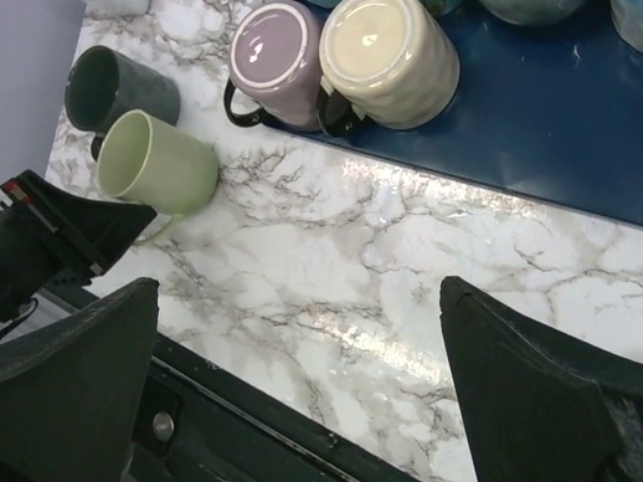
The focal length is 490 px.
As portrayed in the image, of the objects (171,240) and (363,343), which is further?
(171,240)

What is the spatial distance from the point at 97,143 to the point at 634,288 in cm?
49.3

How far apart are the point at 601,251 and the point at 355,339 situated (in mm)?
203

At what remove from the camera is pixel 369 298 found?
42.4 centimetres

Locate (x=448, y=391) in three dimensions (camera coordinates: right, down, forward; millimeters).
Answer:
(100, 118, 386)

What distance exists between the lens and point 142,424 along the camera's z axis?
0.54 metres

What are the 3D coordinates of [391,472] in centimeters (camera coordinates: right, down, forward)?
(5.8, 19.1, 40.7)

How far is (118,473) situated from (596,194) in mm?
340

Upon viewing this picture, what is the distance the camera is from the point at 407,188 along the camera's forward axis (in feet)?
1.35

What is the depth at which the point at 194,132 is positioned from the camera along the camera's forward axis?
53.9 cm

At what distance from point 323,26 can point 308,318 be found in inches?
9.92

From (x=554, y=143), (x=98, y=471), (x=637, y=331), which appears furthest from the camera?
(x=554, y=143)

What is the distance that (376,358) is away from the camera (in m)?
0.42

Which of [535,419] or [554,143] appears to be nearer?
[535,419]

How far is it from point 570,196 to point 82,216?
0.38 metres

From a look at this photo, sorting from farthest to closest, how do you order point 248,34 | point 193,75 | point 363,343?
point 193,75
point 363,343
point 248,34

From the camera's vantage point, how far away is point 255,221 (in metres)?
0.49

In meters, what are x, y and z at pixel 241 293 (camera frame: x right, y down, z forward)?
(-0.081, 0.053, 0.493)

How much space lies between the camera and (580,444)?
0.232 ft

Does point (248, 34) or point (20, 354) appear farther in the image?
point (248, 34)

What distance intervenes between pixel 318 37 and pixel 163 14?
0.31m

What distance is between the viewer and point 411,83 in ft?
1.12

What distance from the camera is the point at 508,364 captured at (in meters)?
0.10
